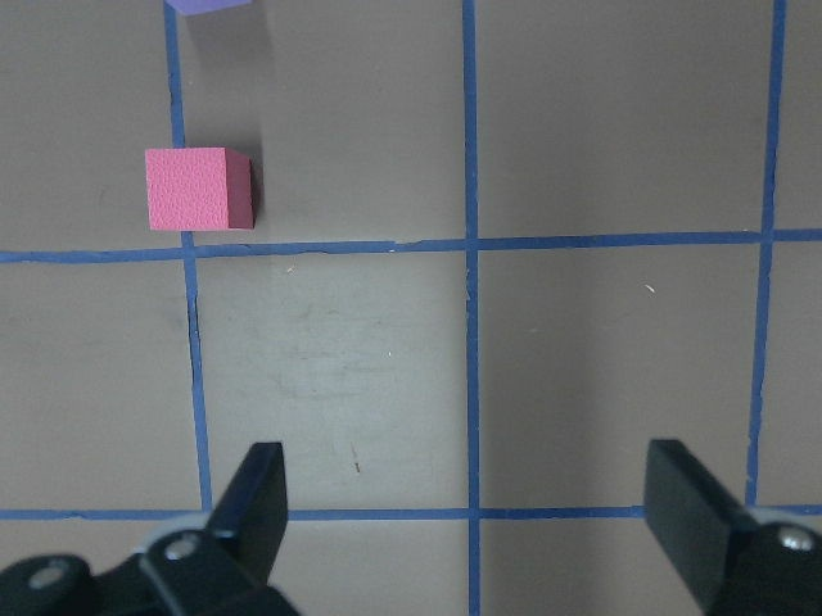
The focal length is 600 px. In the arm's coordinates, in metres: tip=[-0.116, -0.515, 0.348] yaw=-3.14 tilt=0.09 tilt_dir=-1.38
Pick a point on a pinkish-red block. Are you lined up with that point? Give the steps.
Pinkish-red block: at (199, 189)
Going straight down, the gripper lands at: (452, 302)
Offset right in the image: about -0.185 m
Offset up in the image: about 0.092 m
Image right, in the arm's axes = (cos(yaw), sin(yaw)) = (cos(-3.14), sin(-3.14)) = (-1.000, -0.002)
Image up, in the arm's axes = (-sin(yaw), cos(yaw)) = (0.002, -1.000)
Move = offset right * image right + offset up * image up = -0.185 * (-1.000, -0.002) + 0.092 * (0.002, -1.000) = (0.185, -0.092) m
Target = tip + move = (-0.116, -0.515) + (0.185, -0.092) = (0.069, -0.607) m
Length of the move = sqrt(0.185^2 + (-0.092)^2) = 0.207 m
Lined up (within 0.02 m)? 0.207 >= 0.02, so no
